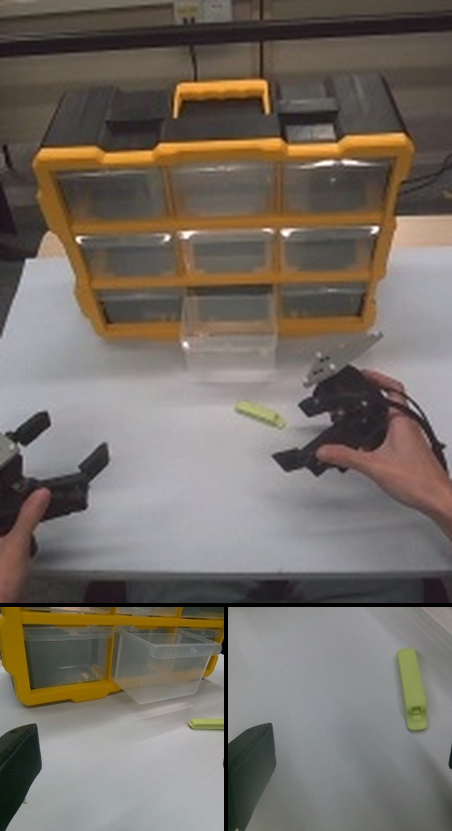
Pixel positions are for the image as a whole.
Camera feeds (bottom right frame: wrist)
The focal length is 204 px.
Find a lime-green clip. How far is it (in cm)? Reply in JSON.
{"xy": [413, 688], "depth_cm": 13.9}
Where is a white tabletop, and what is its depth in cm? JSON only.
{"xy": [300, 700], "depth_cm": 17.0}
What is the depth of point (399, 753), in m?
0.134
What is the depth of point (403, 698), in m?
0.149
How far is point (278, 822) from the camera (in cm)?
13.5
